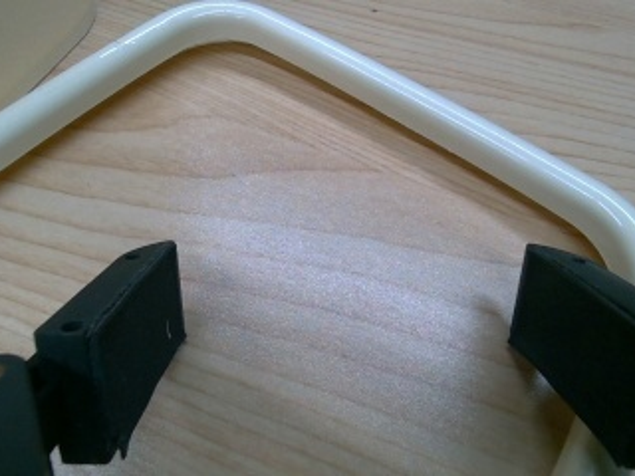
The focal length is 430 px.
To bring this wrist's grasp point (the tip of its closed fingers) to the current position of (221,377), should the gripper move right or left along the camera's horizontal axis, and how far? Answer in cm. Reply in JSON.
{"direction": "left", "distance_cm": 2.9}

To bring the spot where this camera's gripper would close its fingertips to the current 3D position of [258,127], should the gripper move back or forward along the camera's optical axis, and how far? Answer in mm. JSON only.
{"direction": "forward", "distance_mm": 21}

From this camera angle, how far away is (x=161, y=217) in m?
0.12

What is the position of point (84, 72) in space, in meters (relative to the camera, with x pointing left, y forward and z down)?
(0.072, 0.132, -0.052)

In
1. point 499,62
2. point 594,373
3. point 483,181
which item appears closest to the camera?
point 594,373

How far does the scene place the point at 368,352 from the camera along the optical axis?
101 millimetres

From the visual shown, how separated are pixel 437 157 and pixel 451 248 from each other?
3.0 centimetres

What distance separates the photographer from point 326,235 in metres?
0.12

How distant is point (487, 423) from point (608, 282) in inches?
1.64

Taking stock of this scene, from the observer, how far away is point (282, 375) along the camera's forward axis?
98 mm

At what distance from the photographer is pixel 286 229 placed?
0.382ft

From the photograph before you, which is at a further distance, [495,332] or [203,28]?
[203,28]

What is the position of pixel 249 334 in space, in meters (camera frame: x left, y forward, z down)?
(0.016, 0.102, 0.023)

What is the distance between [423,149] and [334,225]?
0.125ft

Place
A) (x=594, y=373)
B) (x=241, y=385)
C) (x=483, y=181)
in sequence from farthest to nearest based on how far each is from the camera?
1. (x=483, y=181)
2. (x=241, y=385)
3. (x=594, y=373)

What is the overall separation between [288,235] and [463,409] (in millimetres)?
59

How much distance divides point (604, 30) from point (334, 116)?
11.0 cm

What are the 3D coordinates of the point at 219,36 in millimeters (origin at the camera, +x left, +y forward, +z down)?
(34, 147, -69)

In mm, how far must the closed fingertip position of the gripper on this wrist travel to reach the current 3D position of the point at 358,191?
22

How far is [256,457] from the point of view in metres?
0.09

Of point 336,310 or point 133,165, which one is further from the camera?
point 133,165

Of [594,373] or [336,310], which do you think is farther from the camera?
[336,310]

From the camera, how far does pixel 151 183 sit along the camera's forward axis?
12.3 cm

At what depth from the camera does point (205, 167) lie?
126mm

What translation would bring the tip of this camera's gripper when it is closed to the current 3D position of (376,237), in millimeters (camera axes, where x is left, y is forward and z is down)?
(-8, 3, -7)

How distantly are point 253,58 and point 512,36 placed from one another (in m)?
0.09

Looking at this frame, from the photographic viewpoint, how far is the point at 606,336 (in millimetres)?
66
